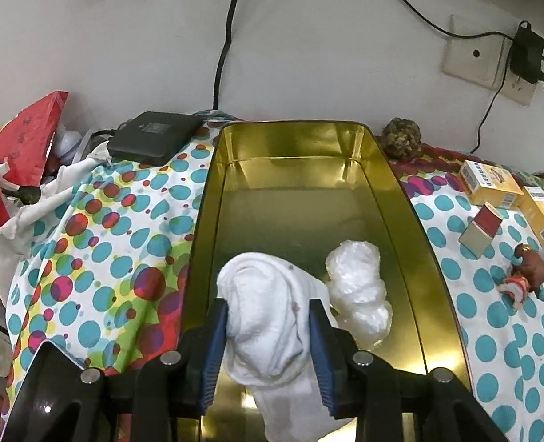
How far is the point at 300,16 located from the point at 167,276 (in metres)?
0.317

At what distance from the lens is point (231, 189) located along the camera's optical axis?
0.891 ft

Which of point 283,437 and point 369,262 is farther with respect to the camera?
point 369,262

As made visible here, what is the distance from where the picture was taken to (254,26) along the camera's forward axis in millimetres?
274

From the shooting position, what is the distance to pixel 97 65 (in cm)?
31.5

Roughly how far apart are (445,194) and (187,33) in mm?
376

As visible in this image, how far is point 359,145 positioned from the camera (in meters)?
0.281

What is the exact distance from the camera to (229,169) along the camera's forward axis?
0.288m

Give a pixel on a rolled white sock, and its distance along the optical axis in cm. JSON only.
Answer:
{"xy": [266, 317], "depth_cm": 11.0}

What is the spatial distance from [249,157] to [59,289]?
24.5 centimetres

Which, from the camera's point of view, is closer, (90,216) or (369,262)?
(369,262)

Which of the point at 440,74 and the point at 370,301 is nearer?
the point at 370,301

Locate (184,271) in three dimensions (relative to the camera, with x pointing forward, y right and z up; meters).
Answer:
(0.213, -0.072, -0.041)

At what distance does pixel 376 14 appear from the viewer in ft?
0.772

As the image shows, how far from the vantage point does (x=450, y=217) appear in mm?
246

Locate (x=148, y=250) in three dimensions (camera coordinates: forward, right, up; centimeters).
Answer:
(21.5, -10.5, -2.4)

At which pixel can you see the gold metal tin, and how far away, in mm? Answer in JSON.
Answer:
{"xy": [297, 139], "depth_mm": 285}

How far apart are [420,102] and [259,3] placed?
243 millimetres

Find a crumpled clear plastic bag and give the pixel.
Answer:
[359, 291]

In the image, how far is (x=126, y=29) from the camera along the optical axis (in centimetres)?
27.5
